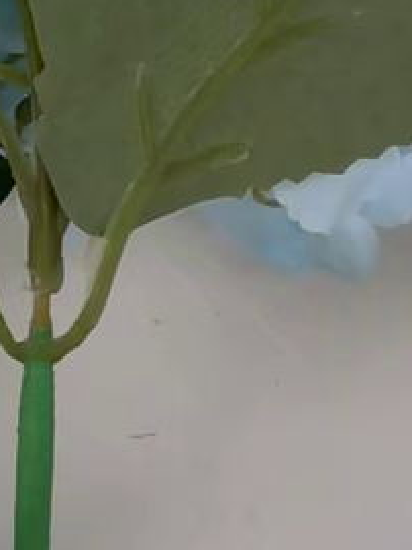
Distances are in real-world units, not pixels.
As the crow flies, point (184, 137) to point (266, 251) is 9.0 centimetres.
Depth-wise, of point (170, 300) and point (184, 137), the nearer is point (184, 137).
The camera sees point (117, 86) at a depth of 9.9 centimetres.
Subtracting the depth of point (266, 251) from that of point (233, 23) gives -9.3 centimetres.
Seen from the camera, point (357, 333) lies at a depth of 22.5 centimetres.
